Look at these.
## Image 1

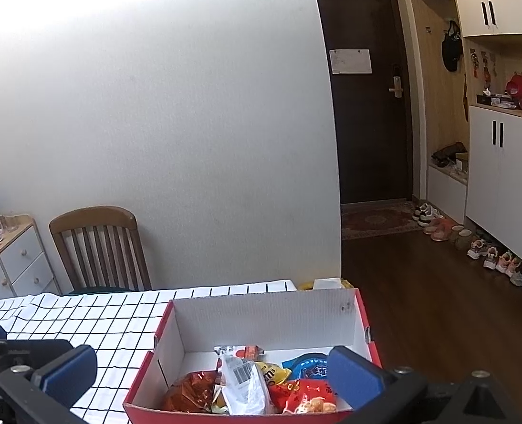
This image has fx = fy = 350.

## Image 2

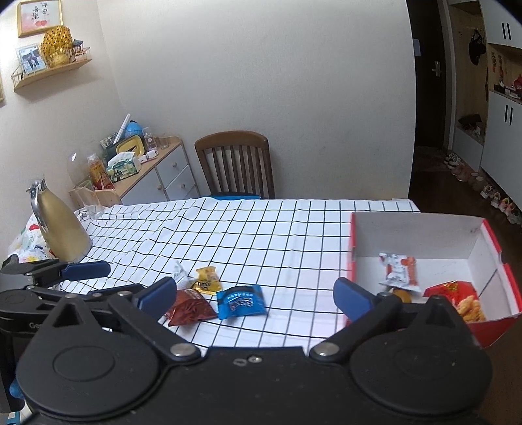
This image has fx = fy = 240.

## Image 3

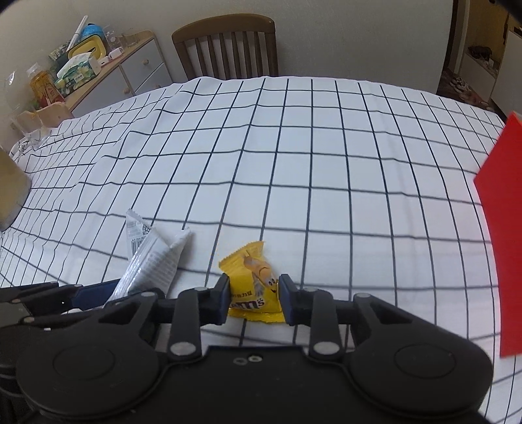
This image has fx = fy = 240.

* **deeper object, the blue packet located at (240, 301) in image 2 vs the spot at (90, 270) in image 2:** the blue packet located at (240, 301) in image 2
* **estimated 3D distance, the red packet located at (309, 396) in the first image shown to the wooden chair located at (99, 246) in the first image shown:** 122.2 cm
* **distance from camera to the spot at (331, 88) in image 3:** 31.2 cm
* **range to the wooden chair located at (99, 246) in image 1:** 134.6 cm
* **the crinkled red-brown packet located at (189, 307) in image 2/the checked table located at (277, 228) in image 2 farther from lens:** the checked table
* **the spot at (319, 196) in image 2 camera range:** 134.9 cm
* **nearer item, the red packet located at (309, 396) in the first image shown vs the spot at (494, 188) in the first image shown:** the red packet located at (309, 396) in the first image shown
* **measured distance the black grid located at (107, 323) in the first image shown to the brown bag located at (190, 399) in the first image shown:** 34.7 cm
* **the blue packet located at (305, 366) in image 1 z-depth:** 43.1 cm
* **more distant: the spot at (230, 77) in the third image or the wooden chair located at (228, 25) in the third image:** the spot at (230, 77) in the third image
